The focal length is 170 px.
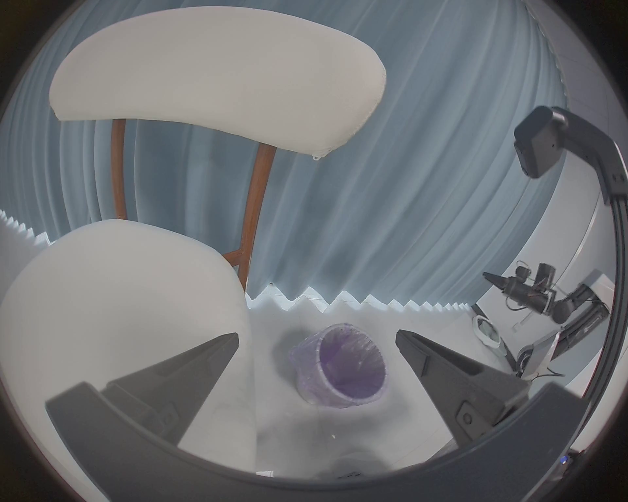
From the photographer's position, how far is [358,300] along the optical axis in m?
0.94

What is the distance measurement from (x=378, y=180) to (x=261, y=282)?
583 mm

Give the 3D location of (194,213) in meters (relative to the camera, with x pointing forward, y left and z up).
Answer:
(0.438, 0.354, 0.110)

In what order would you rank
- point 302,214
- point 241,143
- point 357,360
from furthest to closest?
point 302,214 > point 357,360 > point 241,143

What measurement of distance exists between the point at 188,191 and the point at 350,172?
475 mm

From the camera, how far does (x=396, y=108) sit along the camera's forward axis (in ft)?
1.22

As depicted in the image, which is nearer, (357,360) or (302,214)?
(357,360)

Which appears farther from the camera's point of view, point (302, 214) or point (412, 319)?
point (412, 319)

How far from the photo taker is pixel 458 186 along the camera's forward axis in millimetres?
590

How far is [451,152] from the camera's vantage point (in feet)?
1.57

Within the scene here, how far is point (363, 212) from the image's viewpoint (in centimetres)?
64.1

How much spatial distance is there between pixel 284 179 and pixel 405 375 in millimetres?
974

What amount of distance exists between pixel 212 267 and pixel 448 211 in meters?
0.94

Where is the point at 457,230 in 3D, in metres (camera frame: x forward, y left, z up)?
(0.759, -0.794, 0.109)

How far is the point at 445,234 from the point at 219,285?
3.163 feet

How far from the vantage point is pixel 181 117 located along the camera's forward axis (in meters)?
0.18

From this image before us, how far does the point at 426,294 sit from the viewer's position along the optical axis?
41.84 inches

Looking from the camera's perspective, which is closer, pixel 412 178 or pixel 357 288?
pixel 412 178

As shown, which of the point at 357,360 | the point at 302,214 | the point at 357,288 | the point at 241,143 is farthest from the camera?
the point at 357,288

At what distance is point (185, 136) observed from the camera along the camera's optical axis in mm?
325

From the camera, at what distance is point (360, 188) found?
0.54 m

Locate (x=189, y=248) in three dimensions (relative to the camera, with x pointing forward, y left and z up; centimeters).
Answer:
(23.7, 19.9, 0.4)

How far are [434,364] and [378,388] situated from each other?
0.45 metres
